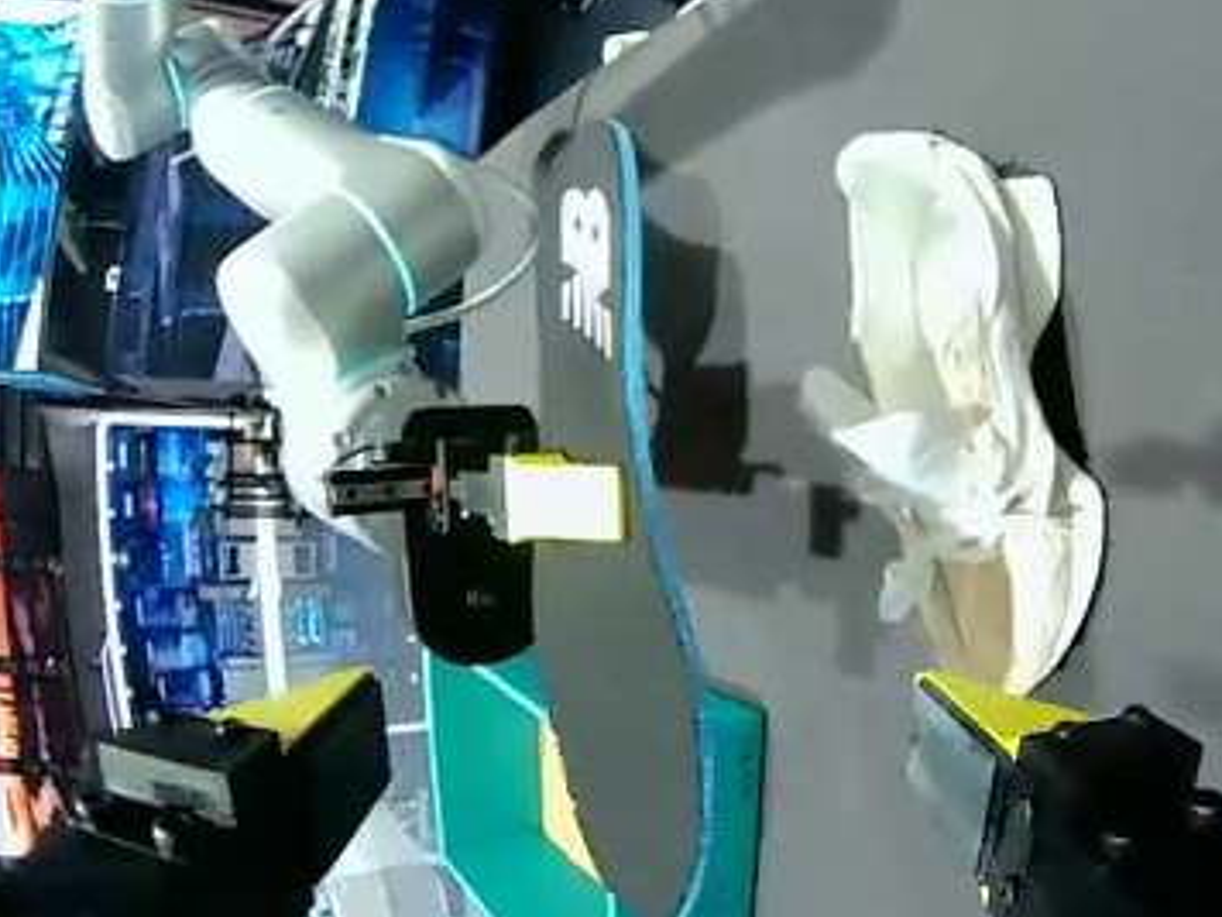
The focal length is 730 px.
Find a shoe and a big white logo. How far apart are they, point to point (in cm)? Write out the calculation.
Shoe: pixel (952, 451), depth ≈ 27.2 cm
Big white logo: pixel (585, 218), depth ≈ 22.3 cm
Offset across the image ≈ 15.7 cm
Depth offset = 27.2 - 22.3 = 4.9 cm
Total distance = sqrt(offset across the image^2 + depth offset^2) = sqrt(15.7^2 + 4.9^2) = 16.4 cm
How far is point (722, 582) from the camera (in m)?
0.56
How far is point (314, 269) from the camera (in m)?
0.36
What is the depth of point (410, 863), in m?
3.78
